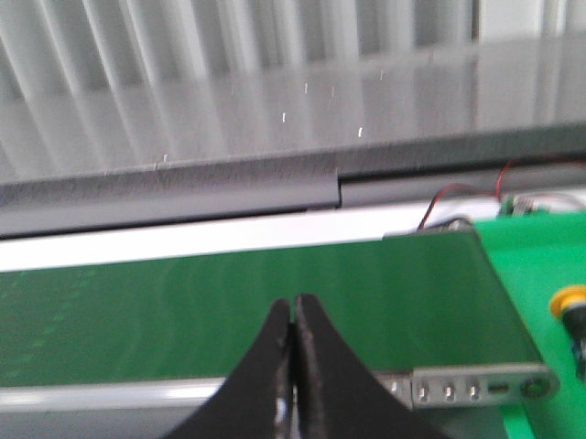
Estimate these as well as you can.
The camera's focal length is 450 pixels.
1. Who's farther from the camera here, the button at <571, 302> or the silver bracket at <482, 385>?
button
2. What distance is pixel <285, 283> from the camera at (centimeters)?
35.4
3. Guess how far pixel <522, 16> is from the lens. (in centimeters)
87.9
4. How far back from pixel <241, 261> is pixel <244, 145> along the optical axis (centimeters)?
17.3
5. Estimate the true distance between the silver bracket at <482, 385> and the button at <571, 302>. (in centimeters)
12.0
